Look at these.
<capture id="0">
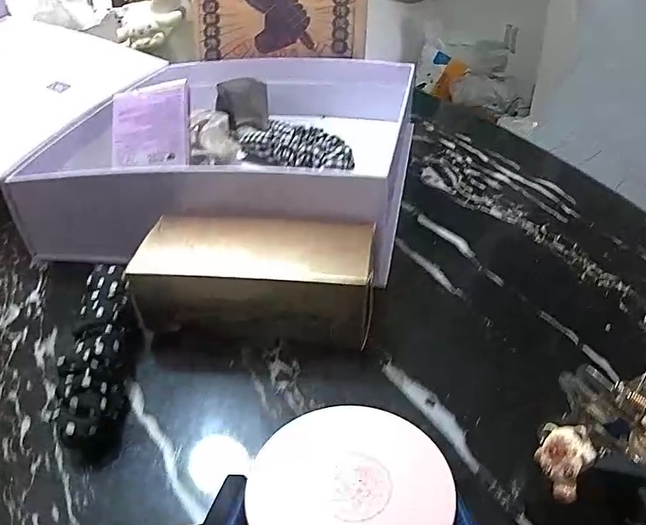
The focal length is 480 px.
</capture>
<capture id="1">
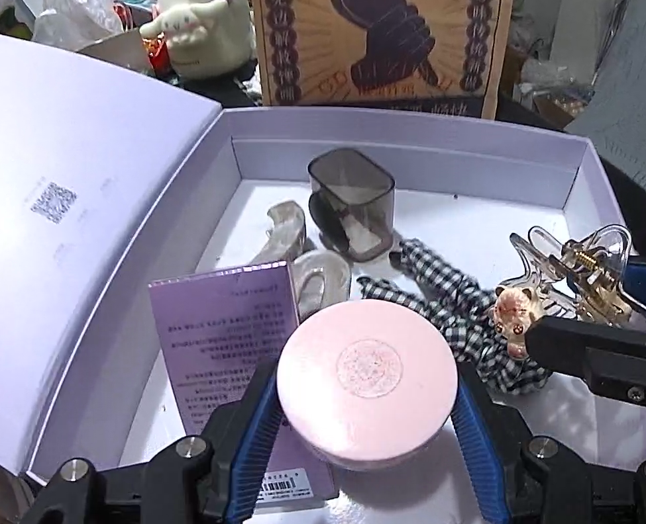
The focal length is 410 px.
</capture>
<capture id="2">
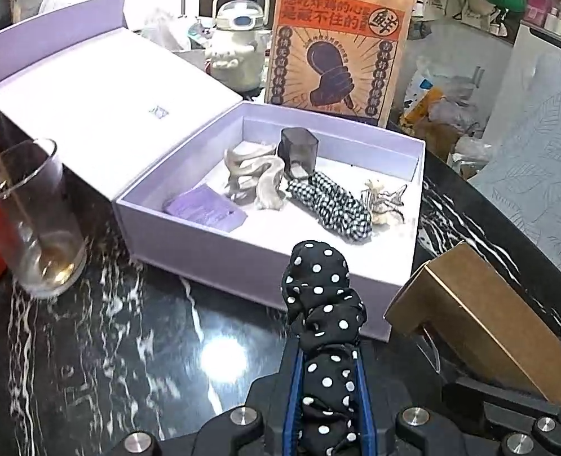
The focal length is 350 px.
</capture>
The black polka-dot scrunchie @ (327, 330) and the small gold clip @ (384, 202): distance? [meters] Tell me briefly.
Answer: roughly 0.217 metres
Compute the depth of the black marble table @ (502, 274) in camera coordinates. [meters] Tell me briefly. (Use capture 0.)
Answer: Its depth is about 0.237 metres.
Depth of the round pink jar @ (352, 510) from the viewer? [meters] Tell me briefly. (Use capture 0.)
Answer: 0.093 metres or so.
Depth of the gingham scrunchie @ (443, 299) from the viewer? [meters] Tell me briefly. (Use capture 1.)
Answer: Somewhere near 0.173 metres.
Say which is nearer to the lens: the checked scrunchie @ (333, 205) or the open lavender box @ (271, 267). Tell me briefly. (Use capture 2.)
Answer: Looks like the open lavender box.
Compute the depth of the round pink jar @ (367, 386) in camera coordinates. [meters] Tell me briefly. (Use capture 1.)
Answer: The depth is 0.101 metres.
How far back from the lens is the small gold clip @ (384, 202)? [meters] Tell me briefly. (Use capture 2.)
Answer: 0.305 metres or so.
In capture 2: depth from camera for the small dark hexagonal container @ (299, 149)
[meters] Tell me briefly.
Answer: I'd say 0.346 metres.
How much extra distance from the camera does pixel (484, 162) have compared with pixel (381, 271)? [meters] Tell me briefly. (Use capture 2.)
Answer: Just about 1.182 metres.
